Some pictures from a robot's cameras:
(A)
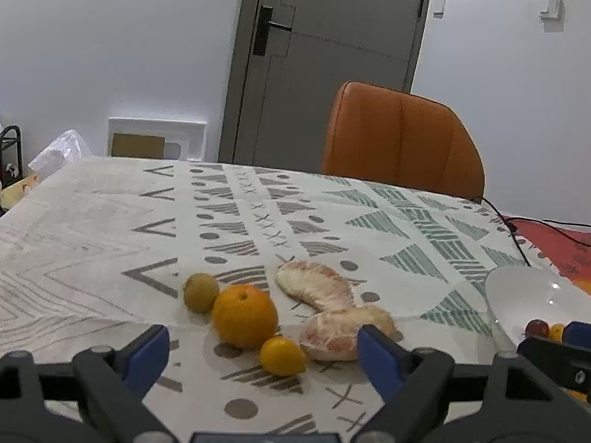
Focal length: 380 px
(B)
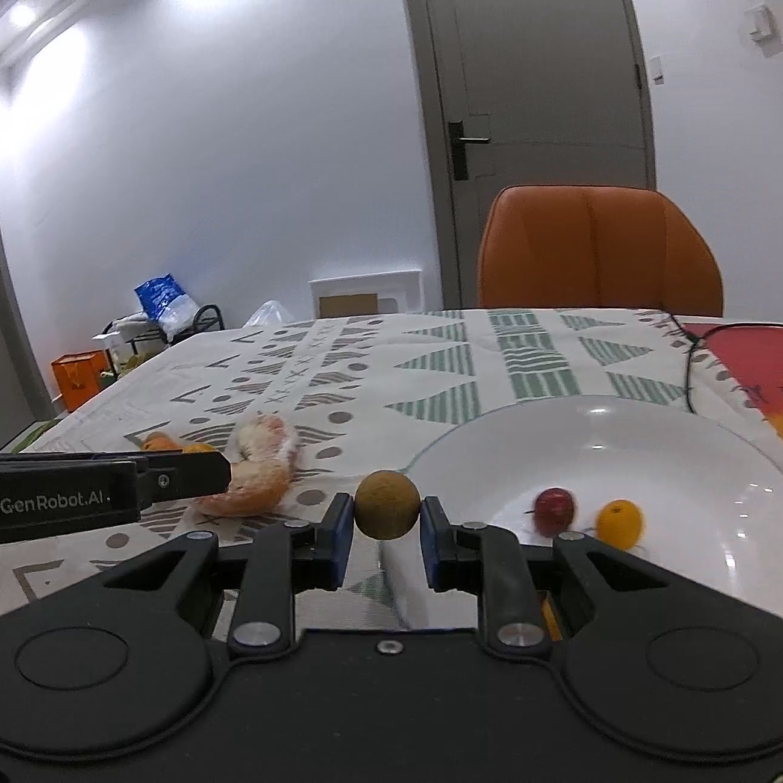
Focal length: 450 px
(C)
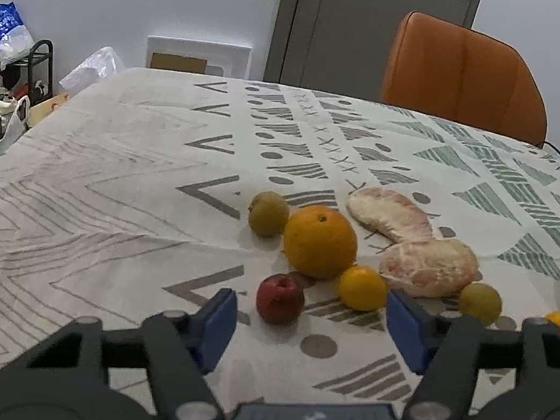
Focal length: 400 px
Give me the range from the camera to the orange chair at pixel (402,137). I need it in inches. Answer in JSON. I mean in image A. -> {"value_in": 33.7}
